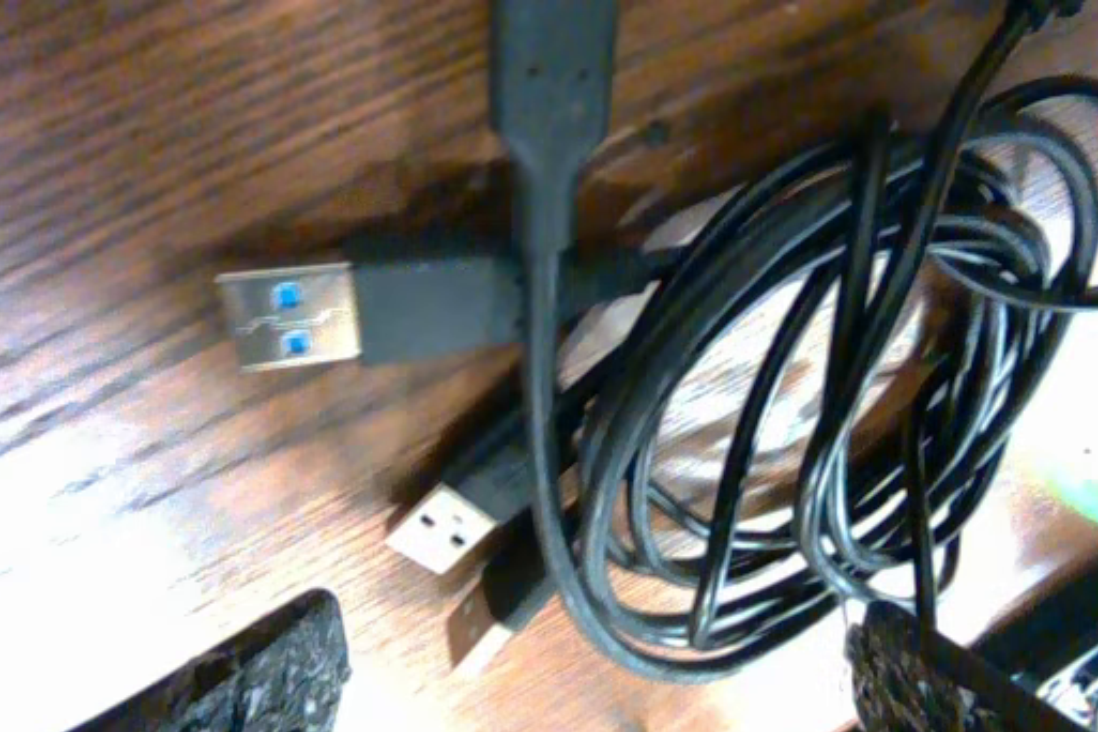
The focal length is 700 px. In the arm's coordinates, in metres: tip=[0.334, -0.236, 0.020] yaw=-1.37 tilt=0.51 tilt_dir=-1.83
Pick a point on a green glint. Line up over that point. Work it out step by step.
Green glint: pixel (1079, 493)
Where the gripper would land: (585, 591)
Gap right in the image ≈ 0.221 m
Gap up in the image ≈ -0.112 m (measured in the arm's xy plane; from this camera angle, the point appears above the landing spot)
Image right, in the arm's axes = (cos(yaw), sin(yaw)) = (cos(-1.37), sin(-1.37)) = (0.199, -0.980)
Image up, in the arm's axes = (-sin(yaw), cos(yaw)) = (0.980, 0.199)
Move = gap right × image right + gap up × image up = 0.221 × (0.199, -0.980) + (-0.112) × (0.980, 0.199) = (-0.066, -0.239) m
Target = tip + move = (0.334, -0.236) + (-0.066, -0.239) = (0.268, -0.475) m
Distance to move = √((-0.066)² + (-0.239)²) = 0.248 m
Lined up already (within 0.02 m)? 0.248 ≥ 0.02, so no
